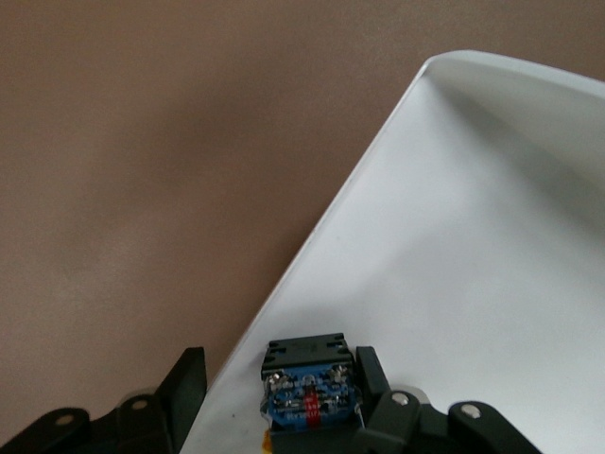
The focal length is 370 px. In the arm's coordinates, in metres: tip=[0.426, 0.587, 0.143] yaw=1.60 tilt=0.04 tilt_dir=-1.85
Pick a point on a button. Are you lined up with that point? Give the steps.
Button: at (307, 393)
Where the gripper would land: (280, 361)
Offset right in the image ≈ 0.012 m
Offset up in the image ≈ -0.003 m
Image right, in the arm's axes = (cos(yaw), sin(yaw)) = (cos(1.60), sin(1.60)) = (-0.029, 1.000)
Image up, in the arm's axes = (-sin(yaw), cos(yaw)) = (-1.000, -0.029)
Move = offset right × image right + offset up × image up = 0.012 × (-0.029, 1.000) + (-0.003) × (-1.000, -0.029) = (0.003, 0.012) m
Goal = tip + move = (0.426, 0.587) + (0.003, 0.012) = (0.429, 0.599) m
Length of the move = √(0.003² + 0.012²) = 0.012 m
Lined up (within 0.02 m)? 0.012 < 0.02, so yes
